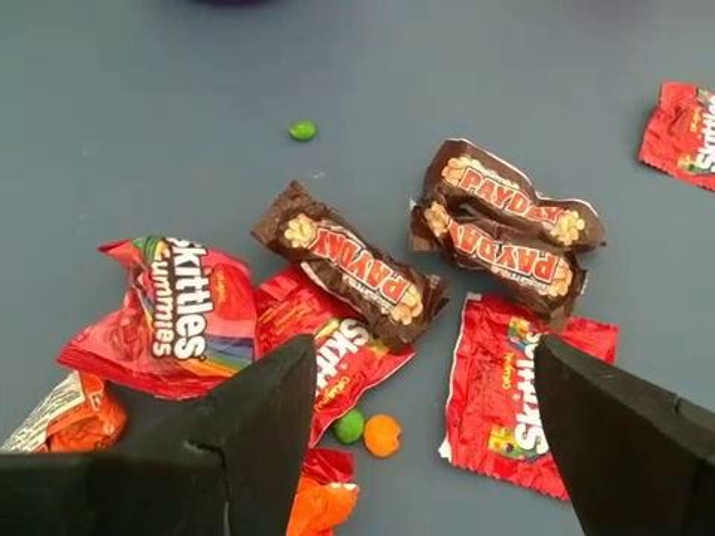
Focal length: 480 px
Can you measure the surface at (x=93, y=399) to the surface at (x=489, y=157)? Estimated: 21.4 cm.
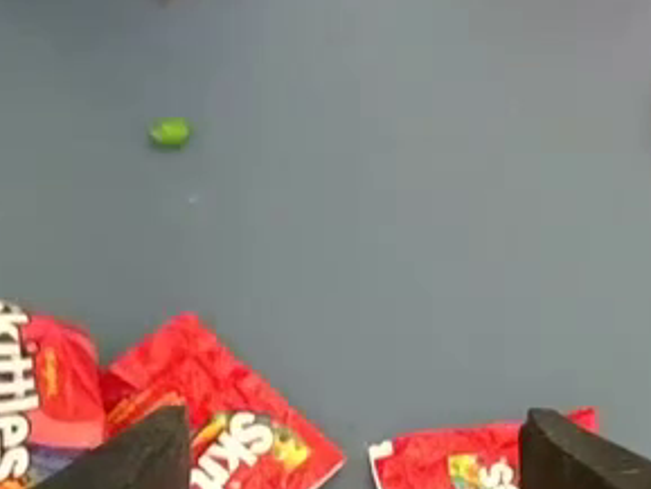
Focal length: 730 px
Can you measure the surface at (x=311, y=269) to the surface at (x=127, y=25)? Estimated: 15.4 cm.
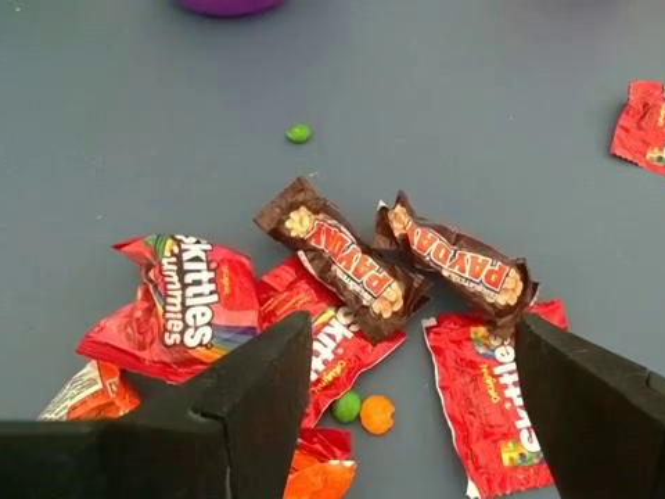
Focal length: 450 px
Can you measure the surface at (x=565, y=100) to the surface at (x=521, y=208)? Estimated: 11.3 cm.
